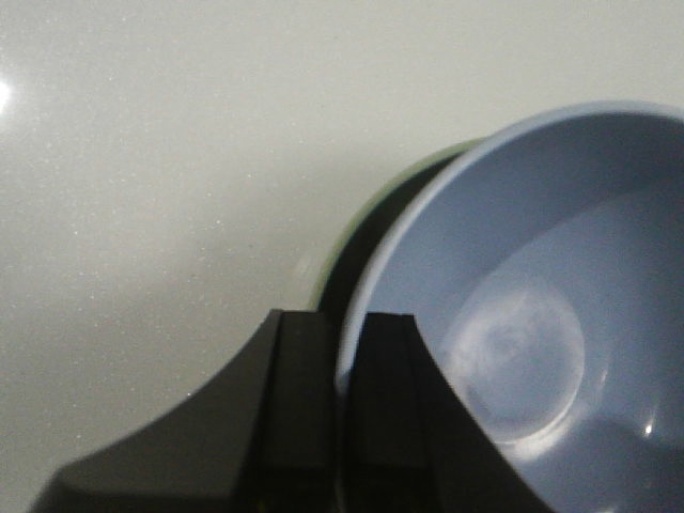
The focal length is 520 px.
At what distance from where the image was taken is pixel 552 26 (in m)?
0.225

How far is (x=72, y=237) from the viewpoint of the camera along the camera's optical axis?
0.188m

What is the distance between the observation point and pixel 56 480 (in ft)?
0.201

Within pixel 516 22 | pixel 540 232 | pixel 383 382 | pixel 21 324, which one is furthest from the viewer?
pixel 516 22

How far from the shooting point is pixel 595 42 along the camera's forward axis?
0.745 feet

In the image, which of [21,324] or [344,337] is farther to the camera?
[21,324]

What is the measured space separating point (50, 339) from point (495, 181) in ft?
0.516

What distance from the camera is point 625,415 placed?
16.3 cm

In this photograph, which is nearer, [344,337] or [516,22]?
[344,337]

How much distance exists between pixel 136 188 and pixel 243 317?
0.061 metres

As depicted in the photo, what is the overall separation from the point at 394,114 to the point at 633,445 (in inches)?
5.48

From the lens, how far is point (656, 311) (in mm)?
160

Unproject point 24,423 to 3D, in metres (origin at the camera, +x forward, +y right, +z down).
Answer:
(0.180, -0.108, 0.065)

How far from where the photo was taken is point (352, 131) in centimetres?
20.6

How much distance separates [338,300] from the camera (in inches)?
5.83

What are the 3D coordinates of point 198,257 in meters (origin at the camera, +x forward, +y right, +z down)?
(0.193, -0.053, 0.009)

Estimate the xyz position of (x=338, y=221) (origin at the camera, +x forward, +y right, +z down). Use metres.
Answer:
(0.200, -0.002, -0.004)

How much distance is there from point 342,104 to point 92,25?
9.7 centimetres

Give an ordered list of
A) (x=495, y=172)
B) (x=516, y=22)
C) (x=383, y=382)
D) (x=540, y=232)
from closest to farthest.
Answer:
(x=383, y=382) < (x=495, y=172) < (x=540, y=232) < (x=516, y=22)

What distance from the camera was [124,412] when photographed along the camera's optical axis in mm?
185

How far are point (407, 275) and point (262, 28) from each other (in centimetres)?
12.2

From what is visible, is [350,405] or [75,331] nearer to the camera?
[350,405]

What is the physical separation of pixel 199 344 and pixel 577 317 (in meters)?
0.128
